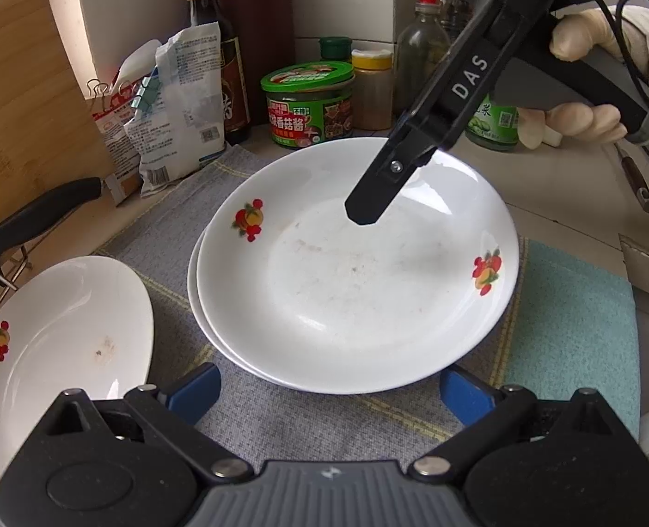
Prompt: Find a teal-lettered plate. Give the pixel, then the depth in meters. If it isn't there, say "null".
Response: null

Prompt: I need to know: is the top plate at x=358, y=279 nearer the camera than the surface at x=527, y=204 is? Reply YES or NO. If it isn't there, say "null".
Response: YES

